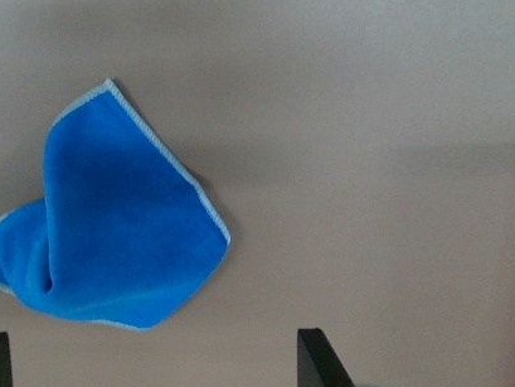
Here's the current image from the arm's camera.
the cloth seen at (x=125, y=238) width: 14.1 centimetres.
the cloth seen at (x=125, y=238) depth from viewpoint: 33.0 centimetres.
